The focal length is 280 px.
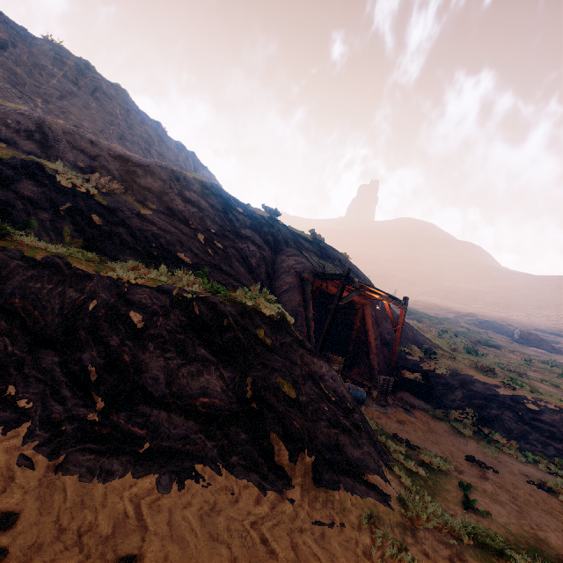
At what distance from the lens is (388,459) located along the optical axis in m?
5.86

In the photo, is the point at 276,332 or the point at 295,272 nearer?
the point at 276,332

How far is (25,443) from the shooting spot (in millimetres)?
3154

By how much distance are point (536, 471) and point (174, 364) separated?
1194cm

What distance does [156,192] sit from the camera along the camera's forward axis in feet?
39.6

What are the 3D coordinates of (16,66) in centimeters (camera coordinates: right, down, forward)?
(-2176, -1765, 2309)

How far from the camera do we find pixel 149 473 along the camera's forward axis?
346 cm

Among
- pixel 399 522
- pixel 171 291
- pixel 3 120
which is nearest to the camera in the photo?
pixel 399 522

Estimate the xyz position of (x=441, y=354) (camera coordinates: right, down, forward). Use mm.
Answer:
(10263, 4721, 18094)

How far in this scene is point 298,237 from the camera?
17703 mm

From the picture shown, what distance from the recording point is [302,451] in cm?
445

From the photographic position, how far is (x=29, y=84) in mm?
23188

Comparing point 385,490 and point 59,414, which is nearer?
point 59,414

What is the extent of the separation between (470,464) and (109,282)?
1048 centimetres

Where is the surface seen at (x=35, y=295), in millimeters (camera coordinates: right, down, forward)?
(-3948, 219, 4520)

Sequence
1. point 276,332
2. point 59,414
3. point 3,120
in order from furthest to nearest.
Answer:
point 3,120 → point 276,332 → point 59,414

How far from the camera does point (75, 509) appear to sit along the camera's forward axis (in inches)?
111

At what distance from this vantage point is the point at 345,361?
16203 mm

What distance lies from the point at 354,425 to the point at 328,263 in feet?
39.6

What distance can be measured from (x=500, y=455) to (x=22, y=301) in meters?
14.1

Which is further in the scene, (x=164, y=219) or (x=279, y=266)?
(x=279, y=266)

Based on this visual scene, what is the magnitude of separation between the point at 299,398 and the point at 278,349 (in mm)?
1183

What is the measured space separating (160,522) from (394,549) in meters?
2.89
